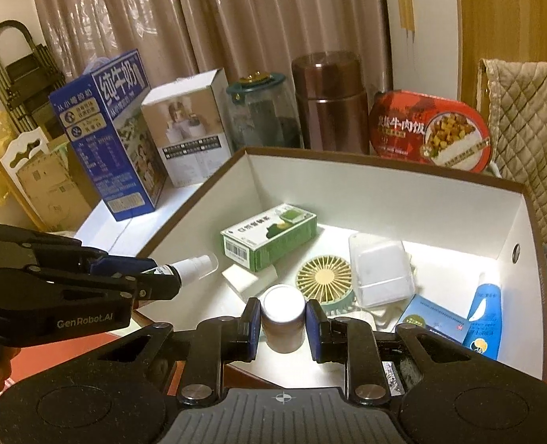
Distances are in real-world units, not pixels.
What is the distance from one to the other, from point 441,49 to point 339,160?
0.45 meters

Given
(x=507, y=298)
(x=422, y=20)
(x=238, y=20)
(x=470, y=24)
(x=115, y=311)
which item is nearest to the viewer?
(x=115, y=311)

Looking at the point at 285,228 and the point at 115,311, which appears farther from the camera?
the point at 285,228

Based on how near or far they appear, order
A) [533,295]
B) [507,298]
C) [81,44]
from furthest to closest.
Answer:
[81,44], [507,298], [533,295]

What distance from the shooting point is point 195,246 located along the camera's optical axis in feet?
1.06

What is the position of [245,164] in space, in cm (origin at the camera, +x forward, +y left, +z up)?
(38.3, 3.6, 7.5)

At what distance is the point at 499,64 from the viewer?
1.116ft

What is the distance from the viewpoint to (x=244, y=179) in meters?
0.39

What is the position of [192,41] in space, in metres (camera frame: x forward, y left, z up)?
(1.150, 0.375, 0.831)

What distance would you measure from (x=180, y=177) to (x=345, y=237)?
1.103 ft

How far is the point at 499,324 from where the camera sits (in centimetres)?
21.4

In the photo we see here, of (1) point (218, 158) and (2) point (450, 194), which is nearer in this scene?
(2) point (450, 194)

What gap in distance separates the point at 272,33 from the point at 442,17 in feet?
2.98

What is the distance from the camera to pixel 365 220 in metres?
0.36

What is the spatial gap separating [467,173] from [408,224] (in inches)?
3.96

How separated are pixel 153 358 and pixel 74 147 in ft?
1.60

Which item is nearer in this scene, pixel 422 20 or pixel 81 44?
pixel 422 20

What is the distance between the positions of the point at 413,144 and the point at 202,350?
18.03 inches

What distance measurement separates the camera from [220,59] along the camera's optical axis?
4.069ft

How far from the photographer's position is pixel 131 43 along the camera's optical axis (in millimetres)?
1240

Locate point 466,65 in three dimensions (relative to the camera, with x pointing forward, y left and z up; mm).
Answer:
(395, -342, 288)

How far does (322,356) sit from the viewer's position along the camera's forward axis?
0.308 feet

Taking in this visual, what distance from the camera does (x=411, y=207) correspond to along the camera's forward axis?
12.22 inches
